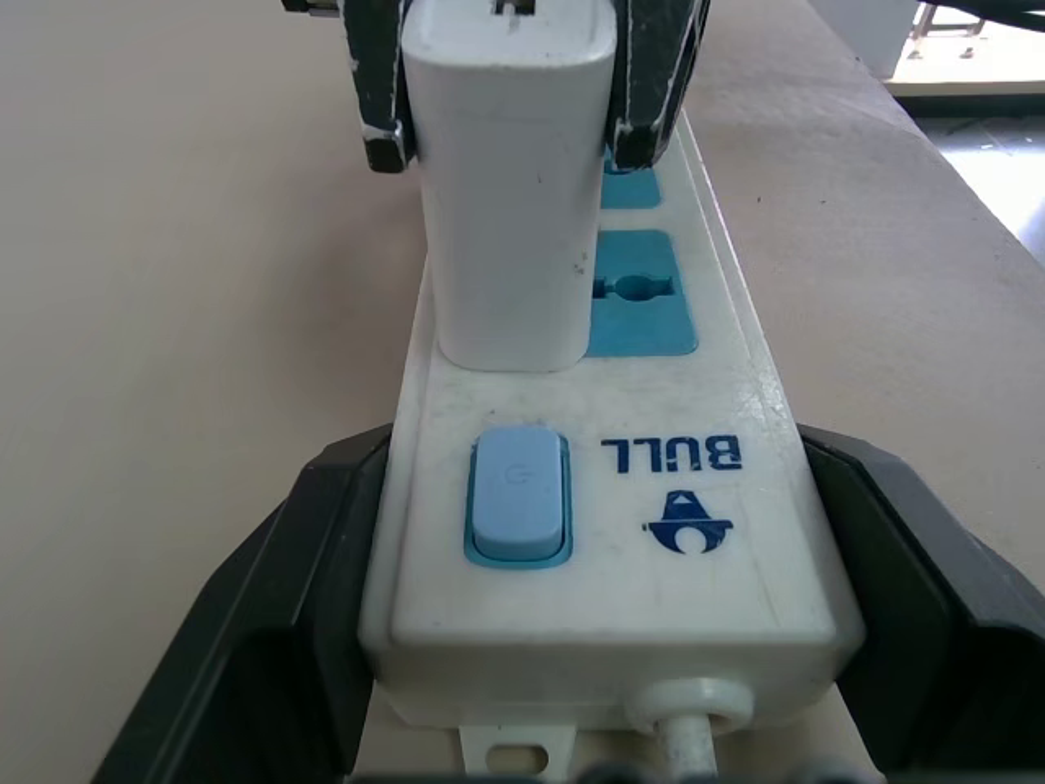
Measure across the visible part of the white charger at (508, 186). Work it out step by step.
Real span ≈ 2.1 cm
Edge pixels: (422, 186), (600, 186)
Span in the image = 600 - 422 = 178 px
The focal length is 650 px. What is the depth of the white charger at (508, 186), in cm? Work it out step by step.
Depth = focal length · real span / span in the image = 650 · 2.1 / 178 = 7.7 cm
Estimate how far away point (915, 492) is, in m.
0.076
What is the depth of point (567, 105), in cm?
6.7
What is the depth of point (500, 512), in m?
0.078
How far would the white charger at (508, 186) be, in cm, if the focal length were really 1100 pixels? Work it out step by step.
Depth = focal length · real span / span in the image = 1100 · 2.1 / 178 = 13.0 cm
